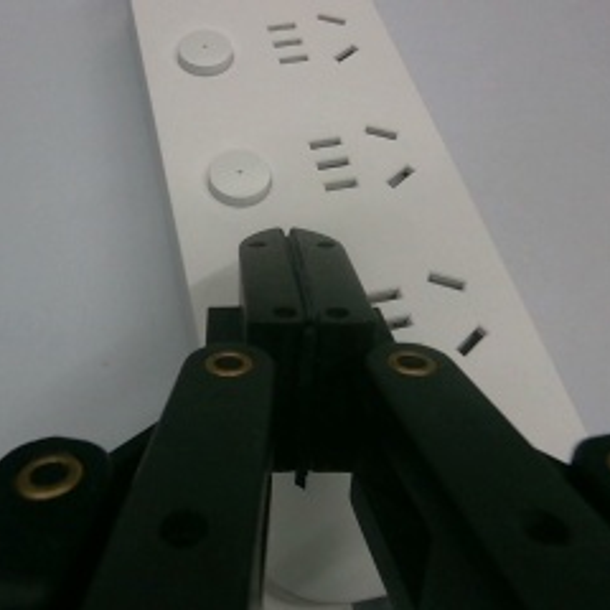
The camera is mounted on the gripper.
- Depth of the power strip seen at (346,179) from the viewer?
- roughly 13.0 cm
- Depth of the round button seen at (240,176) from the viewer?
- roughly 12.8 cm
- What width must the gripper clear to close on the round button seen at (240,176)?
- roughly 1.5 cm
